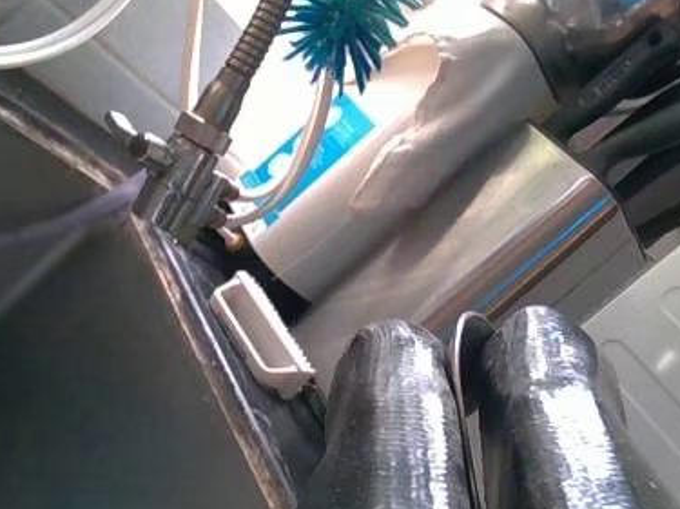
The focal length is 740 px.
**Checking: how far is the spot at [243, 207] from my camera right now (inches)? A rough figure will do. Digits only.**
15

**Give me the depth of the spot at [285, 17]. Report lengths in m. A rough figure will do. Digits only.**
0.33

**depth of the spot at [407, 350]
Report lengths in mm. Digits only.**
81

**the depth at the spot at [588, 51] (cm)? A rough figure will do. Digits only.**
46

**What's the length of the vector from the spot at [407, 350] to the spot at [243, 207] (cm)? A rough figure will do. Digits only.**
32

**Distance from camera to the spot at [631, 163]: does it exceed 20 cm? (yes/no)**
Yes

